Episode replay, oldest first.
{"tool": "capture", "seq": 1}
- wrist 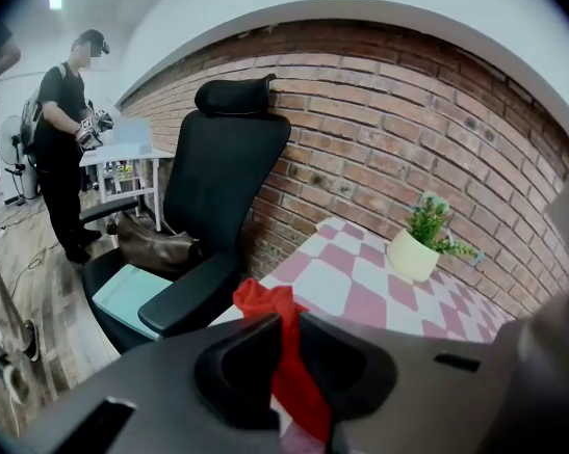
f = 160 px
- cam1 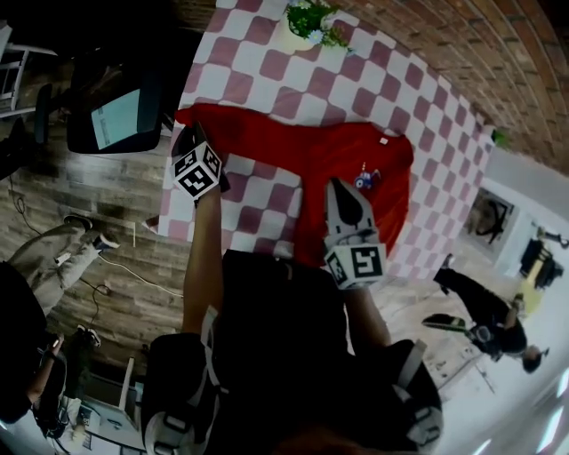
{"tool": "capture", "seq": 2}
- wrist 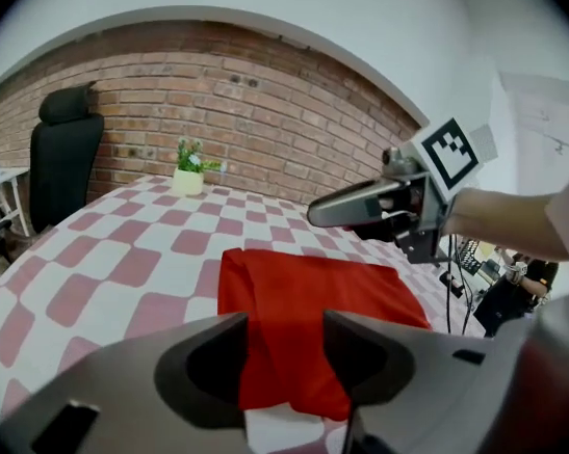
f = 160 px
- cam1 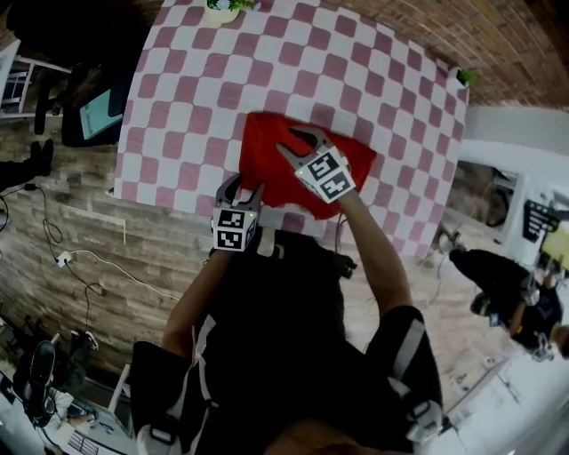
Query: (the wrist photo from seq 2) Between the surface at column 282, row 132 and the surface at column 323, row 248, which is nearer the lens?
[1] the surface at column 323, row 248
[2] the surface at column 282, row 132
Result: 1
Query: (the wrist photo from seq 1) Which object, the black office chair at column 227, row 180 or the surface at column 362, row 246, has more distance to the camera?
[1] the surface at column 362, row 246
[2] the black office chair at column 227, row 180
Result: 2
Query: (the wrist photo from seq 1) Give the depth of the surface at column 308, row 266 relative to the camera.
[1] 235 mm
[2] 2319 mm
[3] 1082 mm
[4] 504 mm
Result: 1
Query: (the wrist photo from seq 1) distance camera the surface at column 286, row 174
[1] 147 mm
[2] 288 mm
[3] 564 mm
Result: 3
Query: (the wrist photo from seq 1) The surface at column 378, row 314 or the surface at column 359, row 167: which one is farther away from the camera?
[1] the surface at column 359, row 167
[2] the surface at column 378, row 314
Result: 1
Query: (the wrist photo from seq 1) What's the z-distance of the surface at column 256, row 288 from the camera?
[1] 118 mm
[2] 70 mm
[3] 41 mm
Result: 1
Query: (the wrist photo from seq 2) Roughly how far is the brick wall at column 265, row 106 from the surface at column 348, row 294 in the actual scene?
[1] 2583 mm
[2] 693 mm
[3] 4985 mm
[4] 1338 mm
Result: 2
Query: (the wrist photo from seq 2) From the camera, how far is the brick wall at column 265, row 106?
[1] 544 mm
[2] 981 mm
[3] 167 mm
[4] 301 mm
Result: 1
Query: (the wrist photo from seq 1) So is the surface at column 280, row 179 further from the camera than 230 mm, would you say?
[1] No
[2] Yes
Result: 2
